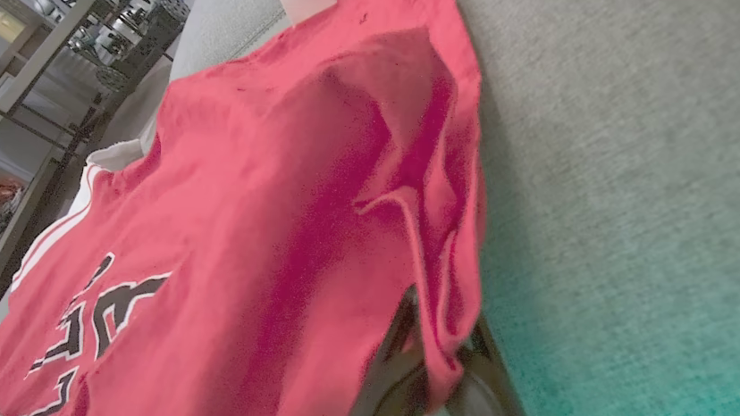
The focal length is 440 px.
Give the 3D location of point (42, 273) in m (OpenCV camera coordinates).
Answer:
(-0.215, 0.044, 0.317)

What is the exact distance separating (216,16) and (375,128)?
55.9cm

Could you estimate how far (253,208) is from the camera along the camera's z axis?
4.22 inches

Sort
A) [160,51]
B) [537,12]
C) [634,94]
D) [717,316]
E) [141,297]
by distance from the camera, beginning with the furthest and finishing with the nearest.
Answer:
[160,51], [141,297], [537,12], [634,94], [717,316]

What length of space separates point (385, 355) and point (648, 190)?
0.07m

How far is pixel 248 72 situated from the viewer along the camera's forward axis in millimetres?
237

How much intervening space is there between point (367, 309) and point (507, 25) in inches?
4.05

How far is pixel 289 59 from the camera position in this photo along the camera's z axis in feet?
0.76

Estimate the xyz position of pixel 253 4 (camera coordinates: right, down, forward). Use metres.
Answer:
(-0.133, -0.236, 0.540)

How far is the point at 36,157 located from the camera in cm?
244.1

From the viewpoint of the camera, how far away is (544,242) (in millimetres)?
100

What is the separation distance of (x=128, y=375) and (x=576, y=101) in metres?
0.17

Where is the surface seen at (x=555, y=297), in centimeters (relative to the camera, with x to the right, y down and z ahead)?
(4.1, 2.0, 9.3)

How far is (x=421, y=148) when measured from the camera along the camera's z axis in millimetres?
111

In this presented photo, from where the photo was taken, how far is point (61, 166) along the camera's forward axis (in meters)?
2.66

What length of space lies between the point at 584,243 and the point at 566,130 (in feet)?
0.10

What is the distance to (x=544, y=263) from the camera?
98mm

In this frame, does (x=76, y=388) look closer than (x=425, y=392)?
No

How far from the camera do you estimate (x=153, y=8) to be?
8.773ft

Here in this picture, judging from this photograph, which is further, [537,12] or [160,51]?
[160,51]

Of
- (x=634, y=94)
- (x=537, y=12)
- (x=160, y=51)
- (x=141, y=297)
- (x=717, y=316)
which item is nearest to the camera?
(x=717, y=316)

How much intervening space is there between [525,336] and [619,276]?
0.079ft

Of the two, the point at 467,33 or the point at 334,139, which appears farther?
the point at 467,33
